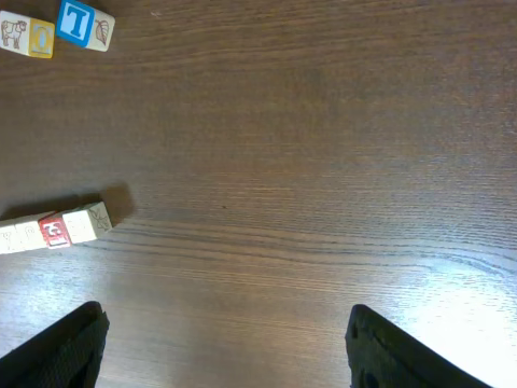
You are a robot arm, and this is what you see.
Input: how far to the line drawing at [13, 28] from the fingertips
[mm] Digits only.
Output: 317
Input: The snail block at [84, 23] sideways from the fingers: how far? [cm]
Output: left: 11.2
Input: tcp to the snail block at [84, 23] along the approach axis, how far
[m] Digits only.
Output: 0.233
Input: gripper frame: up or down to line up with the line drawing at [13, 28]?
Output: up
